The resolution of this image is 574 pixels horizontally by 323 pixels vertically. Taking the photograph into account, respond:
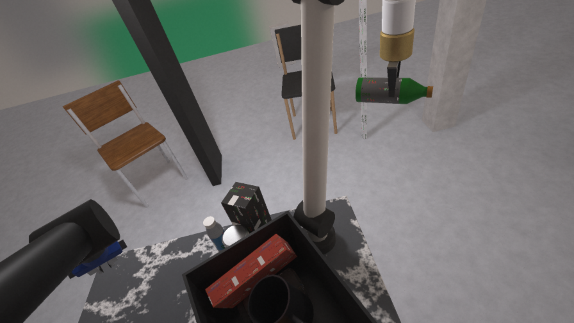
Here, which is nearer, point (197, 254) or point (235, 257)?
point (235, 257)

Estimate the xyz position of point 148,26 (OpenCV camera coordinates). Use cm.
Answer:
(-79.6, -77.7, 164.6)

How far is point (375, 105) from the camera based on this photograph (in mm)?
2776

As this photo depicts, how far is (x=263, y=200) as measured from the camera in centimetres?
73.7

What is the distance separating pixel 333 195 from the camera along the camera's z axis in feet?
6.769

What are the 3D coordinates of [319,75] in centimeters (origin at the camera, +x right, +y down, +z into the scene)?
(5.6, -14.9, 49.2)

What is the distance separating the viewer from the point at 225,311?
0.684 meters

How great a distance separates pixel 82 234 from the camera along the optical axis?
44.5 centimetres

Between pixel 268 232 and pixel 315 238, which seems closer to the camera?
pixel 268 232

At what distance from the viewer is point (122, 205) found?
7.928 ft

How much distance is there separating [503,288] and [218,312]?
147.4 centimetres

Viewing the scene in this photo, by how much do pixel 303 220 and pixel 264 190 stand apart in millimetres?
1556

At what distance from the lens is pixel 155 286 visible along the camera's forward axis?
2.535ft

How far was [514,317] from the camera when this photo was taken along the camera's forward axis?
1329 millimetres

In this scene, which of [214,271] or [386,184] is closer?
[214,271]

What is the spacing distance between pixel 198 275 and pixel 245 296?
0.363ft

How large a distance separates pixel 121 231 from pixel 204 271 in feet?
6.414

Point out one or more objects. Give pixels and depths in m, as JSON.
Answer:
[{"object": "box", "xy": [246, 206], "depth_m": 0.664}, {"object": "bottle", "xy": [214, 232], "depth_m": 0.748}]
